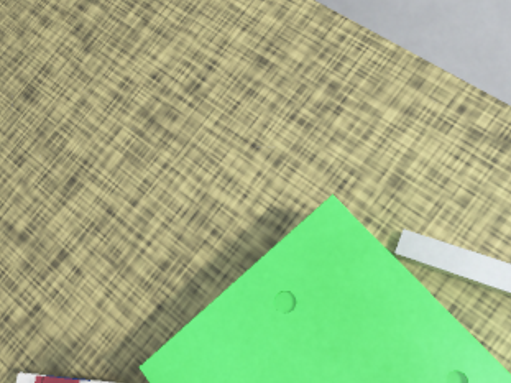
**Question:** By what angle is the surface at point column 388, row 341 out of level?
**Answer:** 0 deg.

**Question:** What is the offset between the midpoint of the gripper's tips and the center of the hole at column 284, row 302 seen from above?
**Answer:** 7.0cm.

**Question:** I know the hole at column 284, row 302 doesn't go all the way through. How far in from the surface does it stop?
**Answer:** 0.3cm.

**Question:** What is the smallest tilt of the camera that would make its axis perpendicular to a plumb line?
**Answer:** 68 deg.

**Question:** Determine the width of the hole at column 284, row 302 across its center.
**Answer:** 1.2cm.

